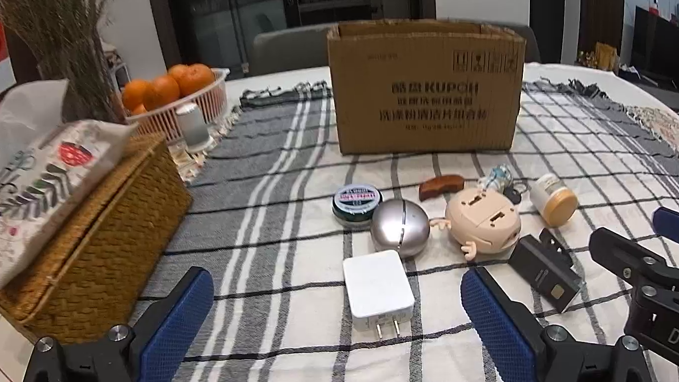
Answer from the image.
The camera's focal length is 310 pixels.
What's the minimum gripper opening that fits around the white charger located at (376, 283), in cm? 4.4 centimetres
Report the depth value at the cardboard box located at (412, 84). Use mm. 319 millimetres
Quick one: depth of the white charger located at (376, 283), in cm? 20.8 centimetres
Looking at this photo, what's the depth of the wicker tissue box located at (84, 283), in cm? 16.8 centimetres
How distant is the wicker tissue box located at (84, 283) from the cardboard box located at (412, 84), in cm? 37.0 centimetres
